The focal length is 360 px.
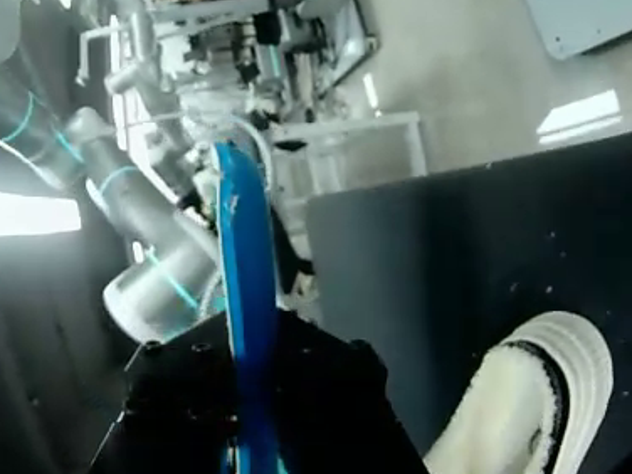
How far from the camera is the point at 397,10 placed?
1.30 m

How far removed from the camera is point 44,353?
2.81 metres

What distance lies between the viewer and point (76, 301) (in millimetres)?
3653

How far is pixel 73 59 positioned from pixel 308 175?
148.97 inches

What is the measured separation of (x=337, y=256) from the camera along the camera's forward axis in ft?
1.86

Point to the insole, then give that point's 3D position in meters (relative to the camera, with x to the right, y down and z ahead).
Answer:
(241, 261), at (-0.018, 0.006, 0.087)

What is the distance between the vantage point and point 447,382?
29.8cm

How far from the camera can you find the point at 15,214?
1.91 meters

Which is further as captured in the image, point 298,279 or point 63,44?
point 63,44

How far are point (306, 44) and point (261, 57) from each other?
1.10 meters

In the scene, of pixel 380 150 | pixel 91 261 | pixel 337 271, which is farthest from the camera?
pixel 91 261

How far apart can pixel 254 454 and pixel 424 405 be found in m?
0.32

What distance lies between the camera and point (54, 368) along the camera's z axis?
2941mm

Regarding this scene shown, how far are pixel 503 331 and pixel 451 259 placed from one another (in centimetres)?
7.6

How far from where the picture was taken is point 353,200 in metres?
0.45

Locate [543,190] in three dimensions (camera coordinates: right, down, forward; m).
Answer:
(0.129, -0.020, 0.169)

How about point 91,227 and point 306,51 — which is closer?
point 306,51

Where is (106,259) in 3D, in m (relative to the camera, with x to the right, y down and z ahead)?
(-3.038, 0.421, 4.589)
